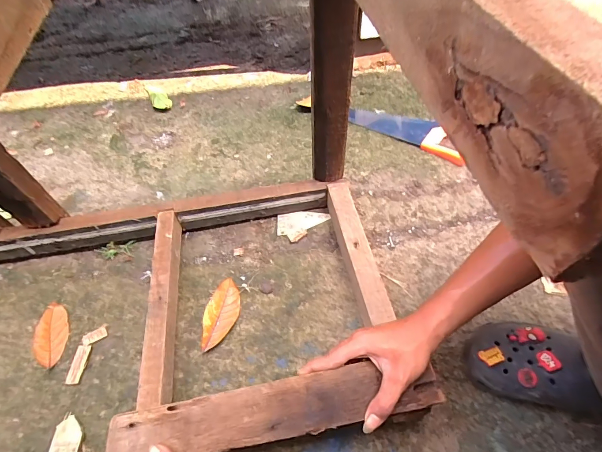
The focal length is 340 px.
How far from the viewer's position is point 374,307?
494mm

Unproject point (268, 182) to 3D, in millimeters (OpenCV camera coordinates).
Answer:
(-70, -93, 732)

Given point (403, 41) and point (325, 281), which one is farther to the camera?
point (325, 281)

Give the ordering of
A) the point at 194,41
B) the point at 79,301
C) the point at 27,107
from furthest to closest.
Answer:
the point at 194,41 → the point at 27,107 → the point at 79,301

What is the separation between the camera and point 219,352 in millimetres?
526

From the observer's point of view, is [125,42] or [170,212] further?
[125,42]

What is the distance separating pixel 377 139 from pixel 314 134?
28.9 centimetres

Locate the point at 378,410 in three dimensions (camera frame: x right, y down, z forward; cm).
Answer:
(8.3, 19.7, 36.8)

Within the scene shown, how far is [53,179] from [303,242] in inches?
23.51

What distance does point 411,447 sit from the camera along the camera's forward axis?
0.44 meters

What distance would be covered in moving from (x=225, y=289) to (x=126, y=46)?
97.6 cm

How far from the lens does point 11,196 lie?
53.3 cm

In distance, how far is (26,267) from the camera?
0.65 m

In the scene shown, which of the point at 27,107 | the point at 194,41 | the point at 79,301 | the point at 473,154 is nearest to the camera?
the point at 473,154

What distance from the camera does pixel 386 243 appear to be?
626mm

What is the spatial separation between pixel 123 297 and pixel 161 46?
34.27 inches

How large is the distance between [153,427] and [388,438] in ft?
0.96

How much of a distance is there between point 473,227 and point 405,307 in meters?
0.21

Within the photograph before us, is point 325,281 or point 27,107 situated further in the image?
point 27,107

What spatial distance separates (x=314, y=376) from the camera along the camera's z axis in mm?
405

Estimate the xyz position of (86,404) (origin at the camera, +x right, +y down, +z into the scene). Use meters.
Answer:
(-0.306, 0.253, 0.489)

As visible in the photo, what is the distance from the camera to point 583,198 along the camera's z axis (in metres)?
0.12

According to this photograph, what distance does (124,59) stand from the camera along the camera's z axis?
3.471 ft
